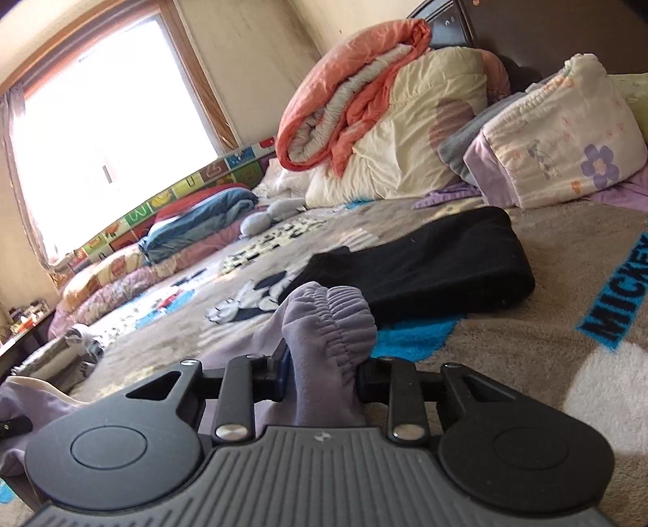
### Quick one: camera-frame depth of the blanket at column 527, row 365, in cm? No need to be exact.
13 cm.

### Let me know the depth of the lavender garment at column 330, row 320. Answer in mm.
122 mm.

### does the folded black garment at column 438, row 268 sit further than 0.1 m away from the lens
Yes.

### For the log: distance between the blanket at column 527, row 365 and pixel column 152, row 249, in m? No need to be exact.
1.35 m.

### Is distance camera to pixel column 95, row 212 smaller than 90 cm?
No.

